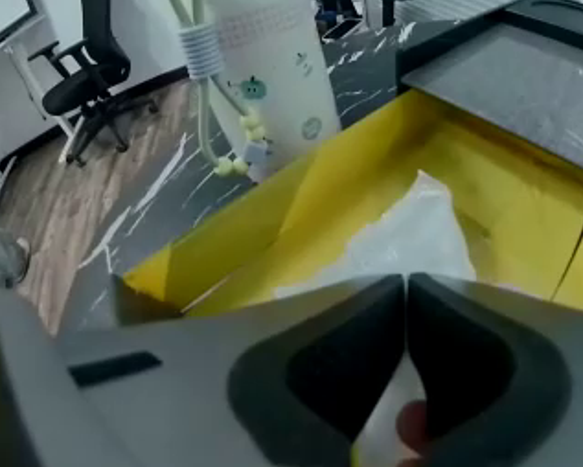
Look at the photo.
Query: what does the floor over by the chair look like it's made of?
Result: wood or wood-look planks
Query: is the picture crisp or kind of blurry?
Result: kind of blurry
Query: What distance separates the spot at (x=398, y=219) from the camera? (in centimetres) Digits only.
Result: 12.8
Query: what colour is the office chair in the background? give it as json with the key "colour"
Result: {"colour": "black"}
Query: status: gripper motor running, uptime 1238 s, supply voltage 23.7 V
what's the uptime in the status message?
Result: 1238 s
